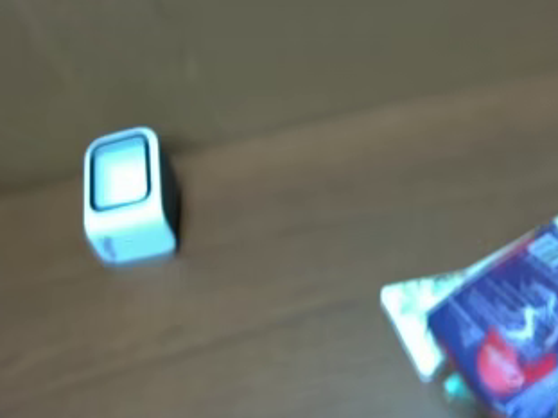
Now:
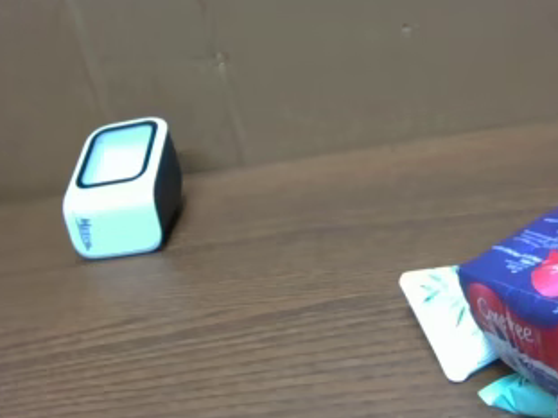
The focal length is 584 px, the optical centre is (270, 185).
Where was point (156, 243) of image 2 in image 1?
[171, 248]
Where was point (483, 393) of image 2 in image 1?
[445, 387]
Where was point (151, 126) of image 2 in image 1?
[142, 139]
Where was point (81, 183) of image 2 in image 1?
[95, 206]
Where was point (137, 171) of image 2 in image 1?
[143, 191]
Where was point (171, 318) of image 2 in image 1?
[203, 327]
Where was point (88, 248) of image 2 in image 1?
[113, 257]
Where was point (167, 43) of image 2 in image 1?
[138, 51]
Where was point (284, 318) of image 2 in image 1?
[293, 323]
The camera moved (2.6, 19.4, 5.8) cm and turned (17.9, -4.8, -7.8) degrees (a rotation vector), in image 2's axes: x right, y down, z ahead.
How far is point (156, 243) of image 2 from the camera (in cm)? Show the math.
Same point in image 1: (171, 248)
Lens distortion: small
Without the rotation = (171, 248) rotated by (-17.9, 4.8, 7.8) degrees = (194, 431)
Disparity in y = 431 − 243 = 188 px
Pixels from centre = 431 − 185 = 246 px
Depth = (focal length × move down − pixels from centre × move ahead) ÷ disparity = (584 × 19.4 − 246 × 5.8) ÷ 188 = (11329.6 − 1426.8) ÷ 188 = 9902.8 ÷ 188 = 52.7 cm
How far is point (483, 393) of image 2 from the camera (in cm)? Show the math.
Same point in image 1: (445, 387)
Lens distortion: small
Without the rotation = (445, 387) rotated by (-17.9, 4.8, 7.8) degrees = (490, 669)
Disparity in y = 669 − 393 = 276 px
Pixels from centre = 669 − 185 = 484 px
Depth = (focal length × move down − pixels from centre × move ahead) ÷ disparity = (584 × 19.4 − 484 × 5.8) ÷ 276 = (11329.6 − 2807.2) ÷ 276 = 8522.4 ÷ 276 = 30.9 cm
